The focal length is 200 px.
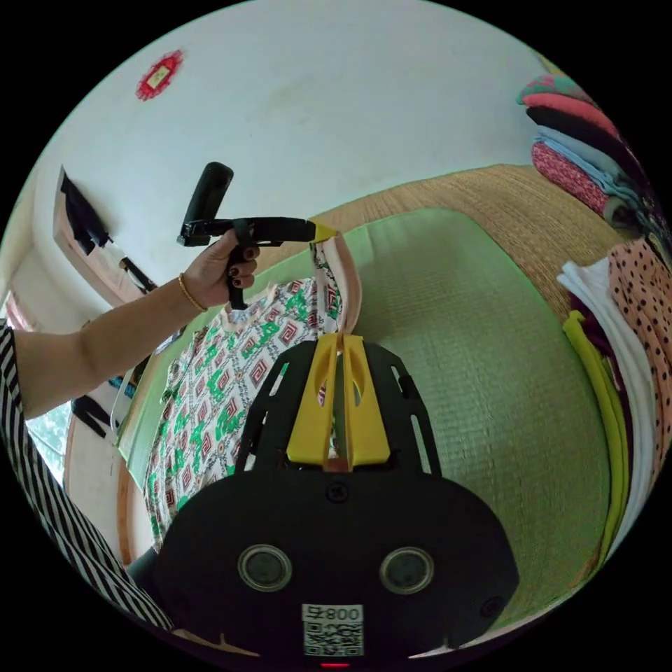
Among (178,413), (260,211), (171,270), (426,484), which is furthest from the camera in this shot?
(171,270)

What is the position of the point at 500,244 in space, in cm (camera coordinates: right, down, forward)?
(28.3, -17.1, 24.7)

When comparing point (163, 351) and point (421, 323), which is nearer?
point (421, 323)

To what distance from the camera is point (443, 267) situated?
0.28m

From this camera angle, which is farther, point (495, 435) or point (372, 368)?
point (495, 435)

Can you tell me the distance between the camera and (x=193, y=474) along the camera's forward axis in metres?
0.26

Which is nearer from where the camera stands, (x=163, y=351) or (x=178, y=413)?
(x=178, y=413)

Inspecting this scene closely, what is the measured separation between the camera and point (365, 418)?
0.234ft

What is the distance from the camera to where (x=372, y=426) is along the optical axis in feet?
0.23

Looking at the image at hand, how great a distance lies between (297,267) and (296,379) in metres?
0.47

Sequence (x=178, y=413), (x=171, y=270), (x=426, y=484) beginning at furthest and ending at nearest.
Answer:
(x=171, y=270) → (x=178, y=413) → (x=426, y=484)

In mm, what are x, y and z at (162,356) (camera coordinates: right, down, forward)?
(-886, 69, 753)

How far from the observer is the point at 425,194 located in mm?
450

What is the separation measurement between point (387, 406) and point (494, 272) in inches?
11.54

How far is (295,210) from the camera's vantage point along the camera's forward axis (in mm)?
688

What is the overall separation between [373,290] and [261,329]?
0.25 meters

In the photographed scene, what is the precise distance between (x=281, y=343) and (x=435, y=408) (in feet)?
0.89

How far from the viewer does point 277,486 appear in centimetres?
4.5

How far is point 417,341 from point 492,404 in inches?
4.49

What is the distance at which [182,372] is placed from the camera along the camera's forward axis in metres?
0.52

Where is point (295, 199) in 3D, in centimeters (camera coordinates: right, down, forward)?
(-17.1, -56.6, 65.0)

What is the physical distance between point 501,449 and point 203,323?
859 millimetres

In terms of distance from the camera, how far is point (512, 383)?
0.15 m
